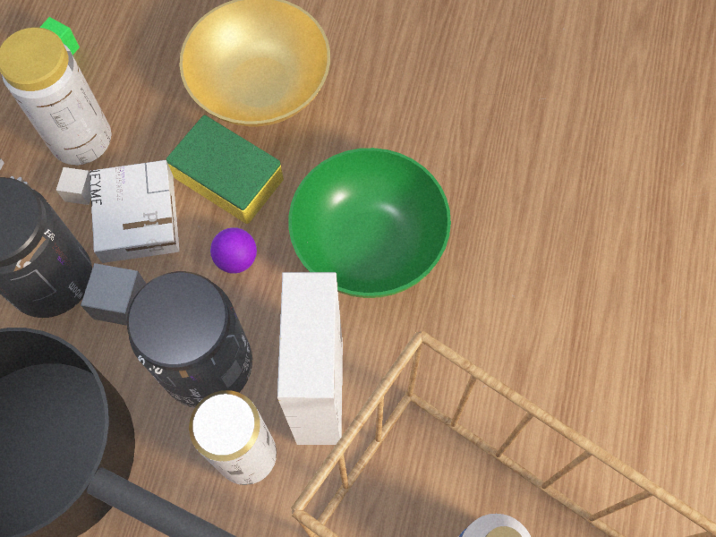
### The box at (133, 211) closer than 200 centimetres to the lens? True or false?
true

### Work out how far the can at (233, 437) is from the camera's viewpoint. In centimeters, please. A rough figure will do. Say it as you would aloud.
sixty-five centimetres

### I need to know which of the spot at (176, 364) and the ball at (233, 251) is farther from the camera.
the ball at (233, 251)

